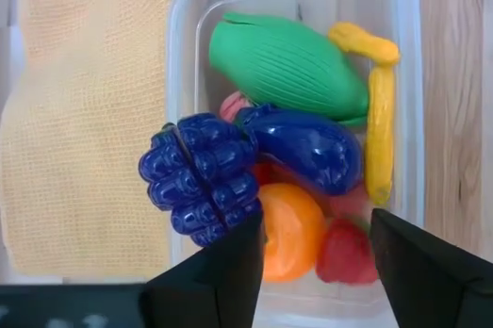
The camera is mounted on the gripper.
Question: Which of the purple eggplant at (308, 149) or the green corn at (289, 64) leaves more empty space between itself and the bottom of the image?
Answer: the green corn

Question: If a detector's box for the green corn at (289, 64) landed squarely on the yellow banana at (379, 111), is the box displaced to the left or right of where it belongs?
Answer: right

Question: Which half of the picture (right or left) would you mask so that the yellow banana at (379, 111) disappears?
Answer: right

